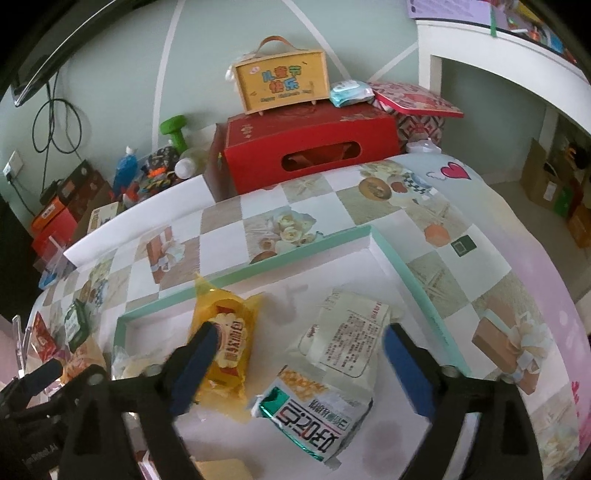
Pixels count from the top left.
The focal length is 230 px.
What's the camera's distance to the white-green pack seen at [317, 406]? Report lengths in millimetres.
about 121 mm
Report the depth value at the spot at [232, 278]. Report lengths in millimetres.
about 202 mm
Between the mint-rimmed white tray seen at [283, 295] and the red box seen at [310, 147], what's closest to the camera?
the mint-rimmed white tray
